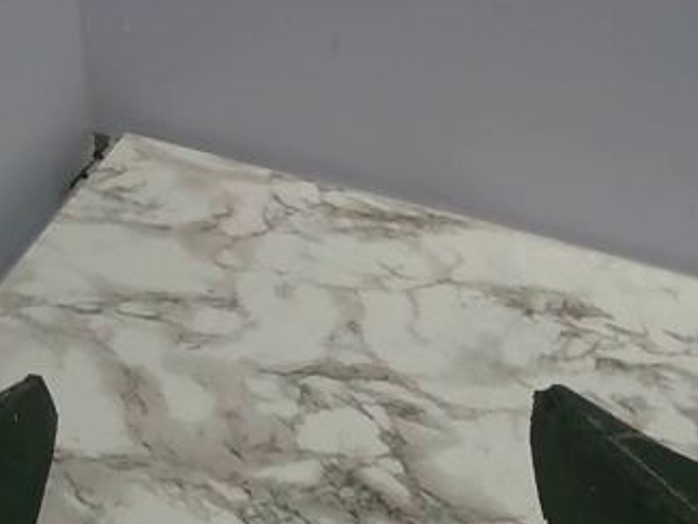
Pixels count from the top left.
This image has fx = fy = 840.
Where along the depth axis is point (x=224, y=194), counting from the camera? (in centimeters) 70.4 centimeters
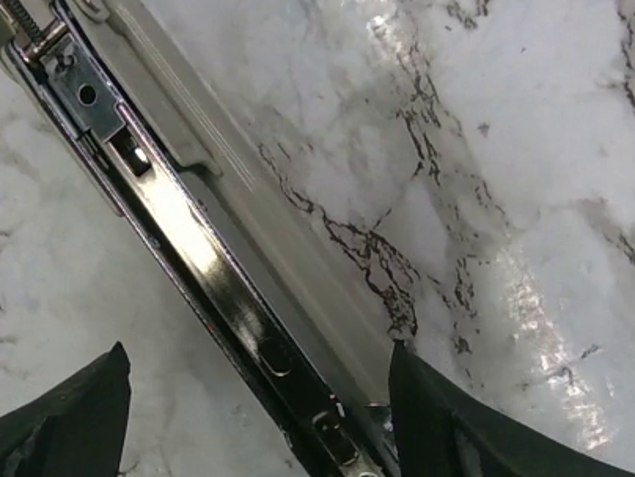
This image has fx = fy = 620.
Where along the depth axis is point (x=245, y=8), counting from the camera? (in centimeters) 15.1 centimeters
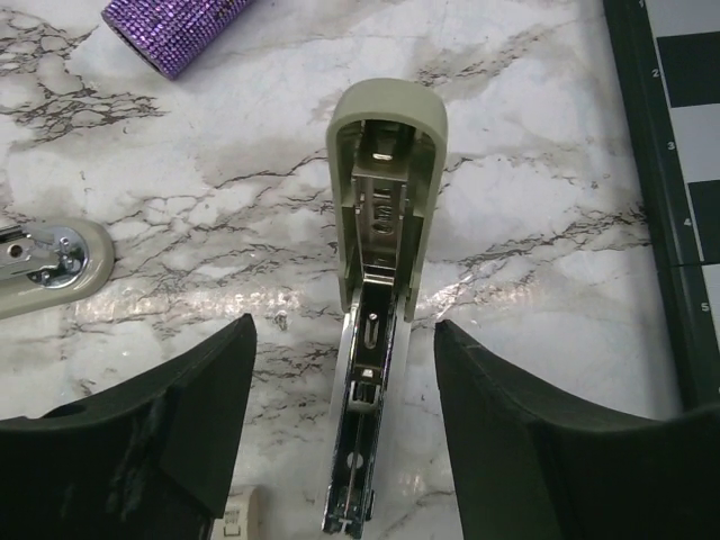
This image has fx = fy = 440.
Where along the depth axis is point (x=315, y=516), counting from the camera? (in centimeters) 19.1 centimeters
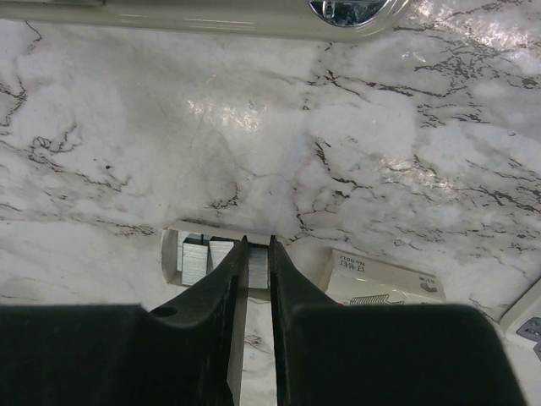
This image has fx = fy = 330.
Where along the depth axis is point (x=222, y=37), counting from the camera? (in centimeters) 12.1 centimeters
